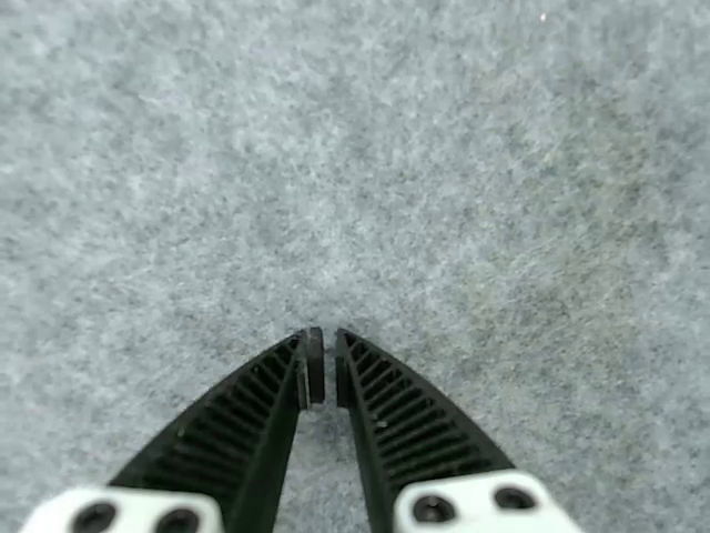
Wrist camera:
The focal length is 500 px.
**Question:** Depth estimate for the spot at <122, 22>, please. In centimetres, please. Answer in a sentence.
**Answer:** The estimated depth of the spot at <122, 22> from the camera is 10.5 cm.

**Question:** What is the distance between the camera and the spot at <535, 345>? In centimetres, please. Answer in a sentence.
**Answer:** The distance from the camera to the spot at <535, 345> is 13.1 cm.

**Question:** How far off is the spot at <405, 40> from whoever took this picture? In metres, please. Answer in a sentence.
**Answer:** The range from the camera to the spot at <405, 40> is 0.111 m.

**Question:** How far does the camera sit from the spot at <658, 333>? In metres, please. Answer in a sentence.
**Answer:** The camera is separated from the spot at <658, 333> by 0.135 m.

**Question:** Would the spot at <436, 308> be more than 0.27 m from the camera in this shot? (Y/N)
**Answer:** N.

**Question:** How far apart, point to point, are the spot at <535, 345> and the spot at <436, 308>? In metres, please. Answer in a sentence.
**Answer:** distance from the spot at <535, 345> to the spot at <436, 308> is roughly 0.029 m

